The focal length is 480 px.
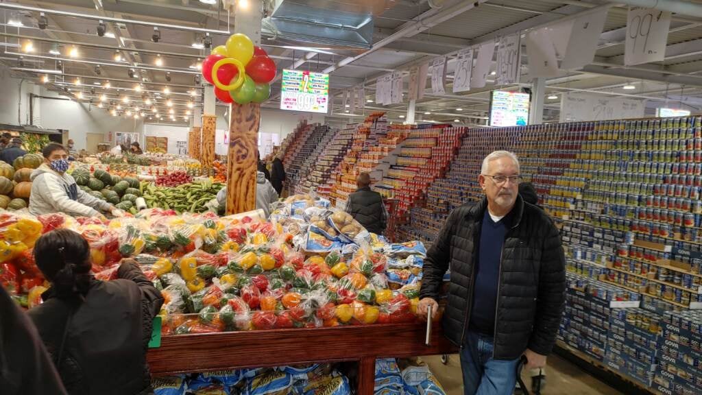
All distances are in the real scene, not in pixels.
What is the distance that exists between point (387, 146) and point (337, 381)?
7.11m

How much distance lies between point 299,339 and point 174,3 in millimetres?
9009

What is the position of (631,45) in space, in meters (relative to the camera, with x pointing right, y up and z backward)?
(3.70, 2.01, -6.36)

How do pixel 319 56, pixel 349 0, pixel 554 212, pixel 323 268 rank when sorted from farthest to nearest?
1. pixel 319 56
2. pixel 554 212
3. pixel 349 0
4. pixel 323 268

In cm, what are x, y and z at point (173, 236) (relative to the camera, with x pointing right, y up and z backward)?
(-108, -24, -293)

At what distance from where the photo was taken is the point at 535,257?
2.43 meters

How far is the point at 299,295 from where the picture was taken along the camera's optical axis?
8.72 ft

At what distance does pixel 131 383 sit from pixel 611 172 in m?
5.04

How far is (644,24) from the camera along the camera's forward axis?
6238mm

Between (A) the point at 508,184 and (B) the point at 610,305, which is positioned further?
(B) the point at 610,305

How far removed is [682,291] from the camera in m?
4.41

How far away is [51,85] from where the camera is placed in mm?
24078

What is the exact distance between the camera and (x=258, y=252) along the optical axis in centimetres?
296

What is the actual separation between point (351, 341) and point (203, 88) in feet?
55.9

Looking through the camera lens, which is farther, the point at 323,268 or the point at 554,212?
the point at 554,212

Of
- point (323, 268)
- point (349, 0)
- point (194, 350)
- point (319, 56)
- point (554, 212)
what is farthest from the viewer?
point (319, 56)

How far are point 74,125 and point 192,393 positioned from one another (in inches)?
1400

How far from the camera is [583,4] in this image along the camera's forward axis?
7.50m

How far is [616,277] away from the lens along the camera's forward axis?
4.97 metres

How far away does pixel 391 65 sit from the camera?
49.7 ft

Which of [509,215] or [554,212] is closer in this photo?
[509,215]

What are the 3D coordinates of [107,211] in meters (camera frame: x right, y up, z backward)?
(-3.02, -0.17, -5.96)

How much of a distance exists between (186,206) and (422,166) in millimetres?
4113
